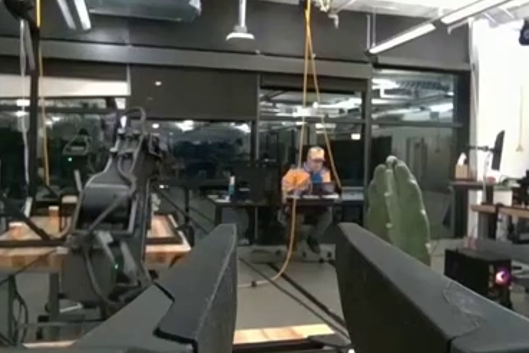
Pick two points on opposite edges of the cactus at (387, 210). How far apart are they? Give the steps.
True span ≈ 5.8 cm
Edge pixels: (367, 210), (425, 210)
Apparent span = 425 - 367 = 58 px
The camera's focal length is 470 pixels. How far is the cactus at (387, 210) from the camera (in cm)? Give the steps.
Depth = focal length * true span / apparent span = 470 * 5.8 / 58 = 47.0 cm
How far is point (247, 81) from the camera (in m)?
5.176
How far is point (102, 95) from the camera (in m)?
4.874
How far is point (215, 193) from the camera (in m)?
4.920
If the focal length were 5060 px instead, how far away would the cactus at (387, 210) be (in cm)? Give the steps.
Depth = focal length * true span / apparent span = 5060 * 5.8 / 58 = 506.0 cm
